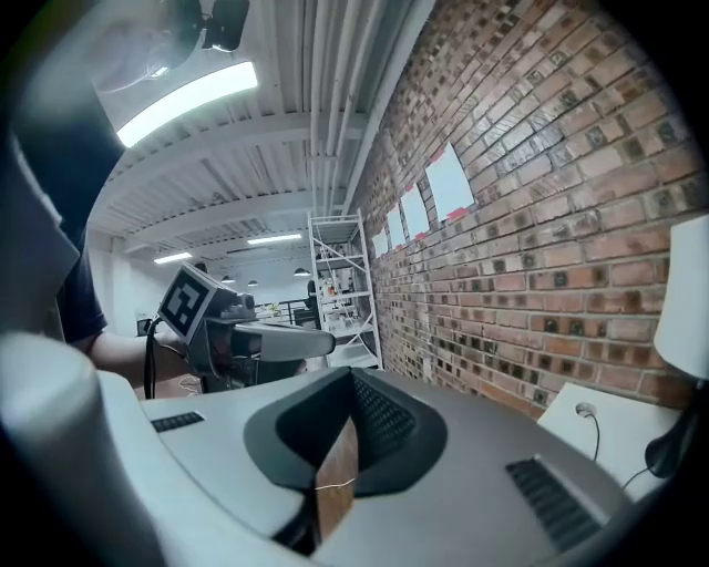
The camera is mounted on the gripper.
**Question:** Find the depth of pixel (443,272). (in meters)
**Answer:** 0.74

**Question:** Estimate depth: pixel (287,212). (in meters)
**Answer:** 2.73

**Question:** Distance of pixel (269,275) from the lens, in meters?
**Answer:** 3.60

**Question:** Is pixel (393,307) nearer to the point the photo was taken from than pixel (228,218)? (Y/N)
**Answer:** Y

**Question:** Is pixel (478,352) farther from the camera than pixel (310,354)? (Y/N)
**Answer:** Y

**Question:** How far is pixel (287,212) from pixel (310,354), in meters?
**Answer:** 3.08

